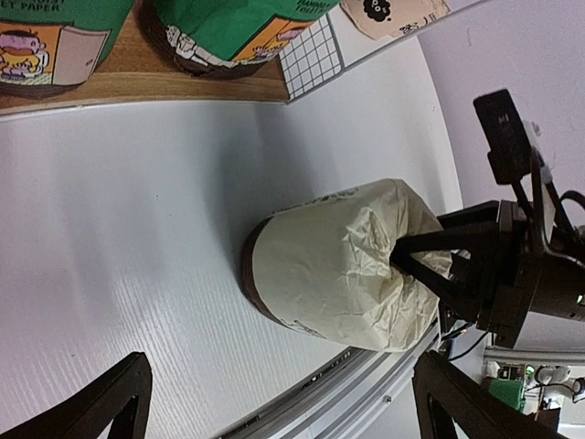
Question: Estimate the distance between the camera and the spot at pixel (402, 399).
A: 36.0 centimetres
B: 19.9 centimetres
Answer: A

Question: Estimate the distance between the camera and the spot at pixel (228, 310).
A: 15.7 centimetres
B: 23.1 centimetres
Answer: B

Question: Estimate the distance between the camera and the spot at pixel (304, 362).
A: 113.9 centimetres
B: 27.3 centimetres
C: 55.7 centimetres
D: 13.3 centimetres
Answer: B

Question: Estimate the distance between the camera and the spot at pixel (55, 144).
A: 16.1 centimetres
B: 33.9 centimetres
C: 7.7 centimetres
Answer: A

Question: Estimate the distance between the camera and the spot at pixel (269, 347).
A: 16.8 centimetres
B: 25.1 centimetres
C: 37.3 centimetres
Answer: B

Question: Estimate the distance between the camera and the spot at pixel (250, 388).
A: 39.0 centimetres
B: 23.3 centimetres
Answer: B

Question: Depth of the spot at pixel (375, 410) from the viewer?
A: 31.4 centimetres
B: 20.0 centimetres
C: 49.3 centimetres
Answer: A

